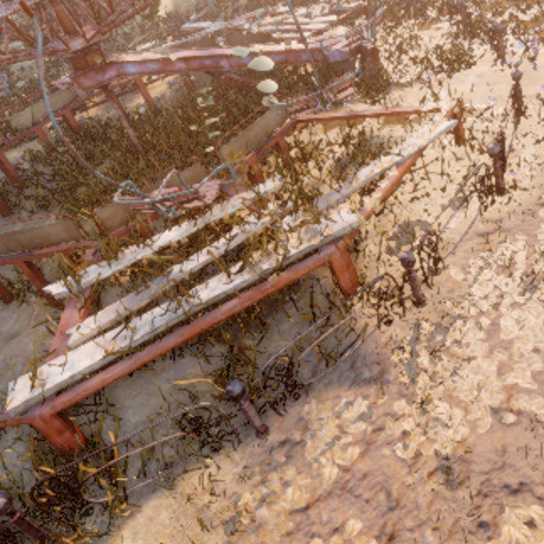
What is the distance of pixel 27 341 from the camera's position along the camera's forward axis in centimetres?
801

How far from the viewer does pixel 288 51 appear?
10218mm

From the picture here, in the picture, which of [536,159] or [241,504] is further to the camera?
[536,159]

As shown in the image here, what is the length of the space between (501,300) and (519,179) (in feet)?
6.90

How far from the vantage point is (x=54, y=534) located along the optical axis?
5.30m

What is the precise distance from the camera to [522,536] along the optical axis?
397 cm

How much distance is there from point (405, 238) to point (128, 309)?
10.5 feet

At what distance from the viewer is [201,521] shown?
4.93m

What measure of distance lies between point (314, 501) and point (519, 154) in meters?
5.03

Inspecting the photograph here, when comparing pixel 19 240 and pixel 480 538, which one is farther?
pixel 19 240

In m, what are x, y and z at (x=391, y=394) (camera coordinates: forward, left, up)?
(5.20, -1.14, -1.11)

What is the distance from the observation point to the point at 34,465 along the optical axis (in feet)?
19.7

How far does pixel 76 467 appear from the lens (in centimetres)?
614

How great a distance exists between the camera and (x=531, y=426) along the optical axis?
4.29 m

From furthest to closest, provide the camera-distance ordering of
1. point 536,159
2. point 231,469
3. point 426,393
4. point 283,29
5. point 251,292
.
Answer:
1. point 283,29
2. point 536,159
3. point 251,292
4. point 231,469
5. point 426,393

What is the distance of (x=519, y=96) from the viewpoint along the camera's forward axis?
24.0ft

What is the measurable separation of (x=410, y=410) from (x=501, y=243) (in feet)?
7.30

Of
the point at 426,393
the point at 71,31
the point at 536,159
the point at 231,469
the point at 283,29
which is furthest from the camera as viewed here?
the point at 283,29

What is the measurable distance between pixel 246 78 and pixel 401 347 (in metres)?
7.09

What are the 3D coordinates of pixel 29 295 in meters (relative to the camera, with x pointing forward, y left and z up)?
(9.41, 3.63, -0.24)

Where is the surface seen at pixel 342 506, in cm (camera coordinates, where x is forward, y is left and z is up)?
(472, -62, -181)

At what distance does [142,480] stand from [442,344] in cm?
304

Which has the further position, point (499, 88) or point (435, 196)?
point (499, 88)
